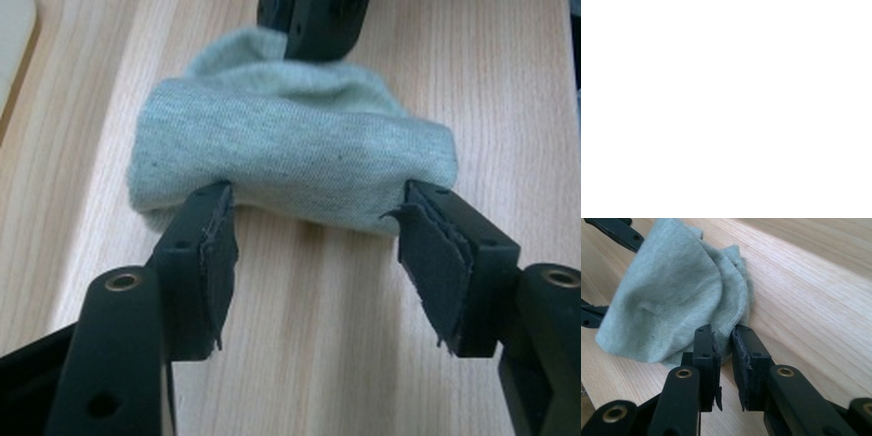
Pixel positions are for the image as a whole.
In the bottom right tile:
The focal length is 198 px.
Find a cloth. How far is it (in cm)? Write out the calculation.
Position in the image: (677, 294)
Edge pixels: (656, 362), (710, 245)
Apparent size = √((710 − 656)² + (362 − 245)²) = 129 px
Physical size ≈ 6.5 cm
Distance from the camera = focal length × physical size ÷ apparent size = 198 × 6.5 ÷ 129 = 10.0 cm
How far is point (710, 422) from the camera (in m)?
0.113
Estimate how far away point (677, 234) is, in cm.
8.4
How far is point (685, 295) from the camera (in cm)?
9.5
